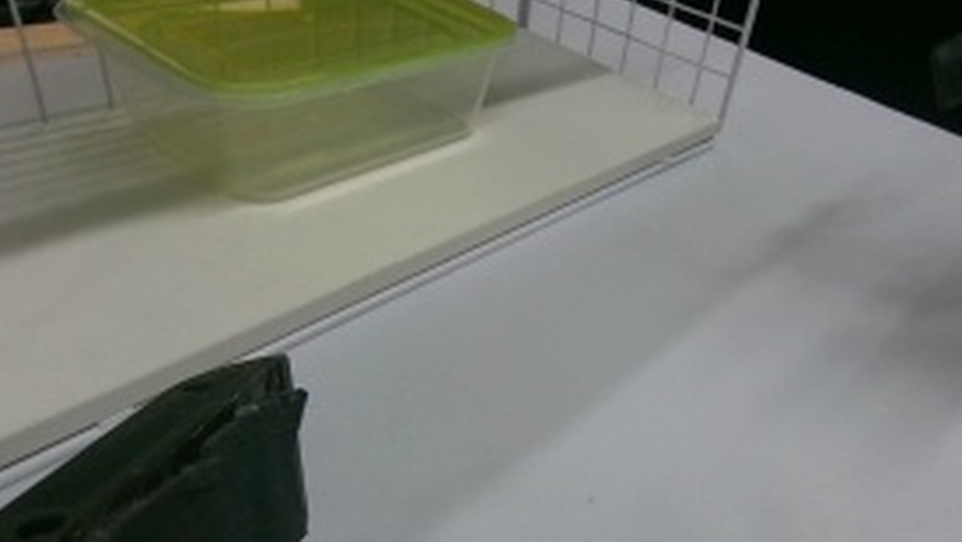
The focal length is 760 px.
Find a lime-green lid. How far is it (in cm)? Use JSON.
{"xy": [288, 26], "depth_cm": 35.4}
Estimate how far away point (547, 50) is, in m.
0.46
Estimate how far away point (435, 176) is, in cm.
32.5
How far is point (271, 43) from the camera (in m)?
0.35
